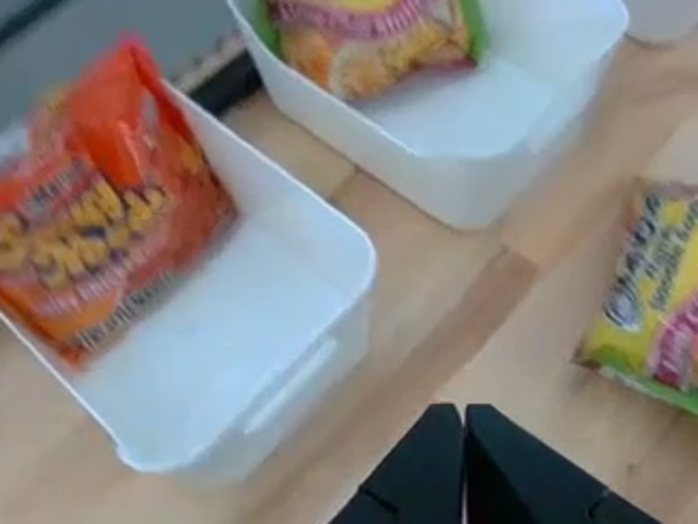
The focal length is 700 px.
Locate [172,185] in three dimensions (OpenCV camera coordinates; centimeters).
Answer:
(-8.9, -3.8, 36.3)

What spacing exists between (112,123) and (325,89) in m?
0.130

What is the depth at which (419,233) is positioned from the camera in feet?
1.328

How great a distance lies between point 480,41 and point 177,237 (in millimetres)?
229

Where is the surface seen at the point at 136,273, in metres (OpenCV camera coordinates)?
(-0.107, 0.007, 0.359)

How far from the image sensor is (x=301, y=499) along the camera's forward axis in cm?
33.4

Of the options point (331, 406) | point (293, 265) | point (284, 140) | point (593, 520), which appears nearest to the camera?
point (593, 520)

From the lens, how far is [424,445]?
0.282 feet

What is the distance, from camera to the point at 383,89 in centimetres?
42.8

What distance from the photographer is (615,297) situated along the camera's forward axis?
0.333 meters

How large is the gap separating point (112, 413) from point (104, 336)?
0.131 ft

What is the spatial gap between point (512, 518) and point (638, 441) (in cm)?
29.7

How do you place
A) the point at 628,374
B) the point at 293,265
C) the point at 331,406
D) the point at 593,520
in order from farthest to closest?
1. the point at 293,265
2. the point at 331,406
3. the point at 628,374
4. the point at 593,520

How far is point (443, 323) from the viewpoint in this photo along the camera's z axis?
37.4 centimetres

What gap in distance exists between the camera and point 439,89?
0.451 meters

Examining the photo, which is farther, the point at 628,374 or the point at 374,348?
the point at 374,348

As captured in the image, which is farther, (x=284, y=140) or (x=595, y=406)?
(x=284, y=140)

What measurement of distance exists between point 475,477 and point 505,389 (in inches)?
10.93

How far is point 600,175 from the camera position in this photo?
1.360ft

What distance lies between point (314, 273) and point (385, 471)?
0.995 feet

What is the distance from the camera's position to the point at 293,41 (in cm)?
41.3

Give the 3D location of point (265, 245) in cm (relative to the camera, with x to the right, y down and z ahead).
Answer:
(-4.7, -0.8, 39.8)

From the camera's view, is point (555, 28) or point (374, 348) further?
point (555, 28)
